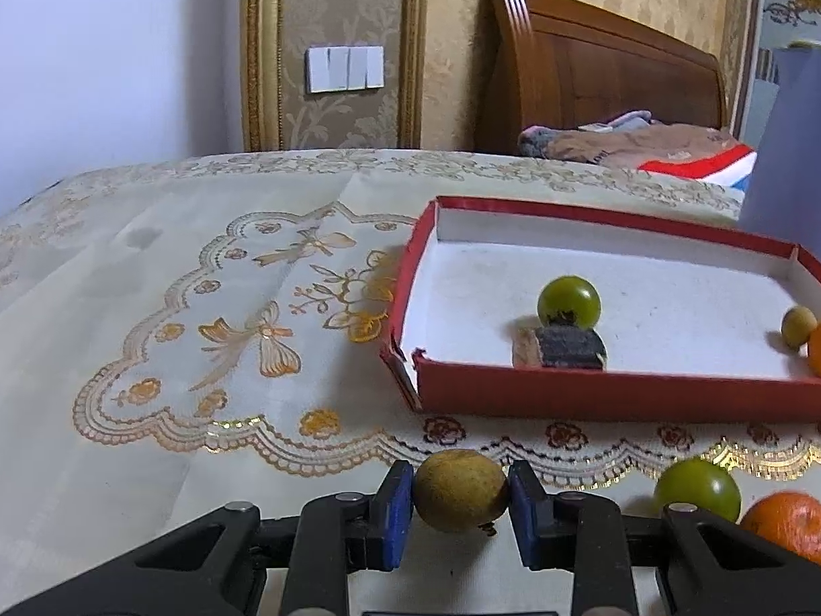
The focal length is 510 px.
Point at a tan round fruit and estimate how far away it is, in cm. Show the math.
Pixel: (459, 488)
Edges: (460, 449), (460, 531)
Apparent span = 531 - 449 = 82 px
Physical span ≈ 2.4 cm
Depth = focal length · physical span / apparent span = 510 · 2.4 / 82 = 14.9 cm
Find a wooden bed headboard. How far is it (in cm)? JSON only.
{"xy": [571, 64], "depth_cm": 123.4}
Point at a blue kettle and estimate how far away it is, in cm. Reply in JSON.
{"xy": [817, 191], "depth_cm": 37.0}
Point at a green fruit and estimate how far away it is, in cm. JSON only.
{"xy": [701, 482], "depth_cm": 15.7}
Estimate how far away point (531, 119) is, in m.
1.143
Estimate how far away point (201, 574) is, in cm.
6.6
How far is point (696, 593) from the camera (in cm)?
6.7
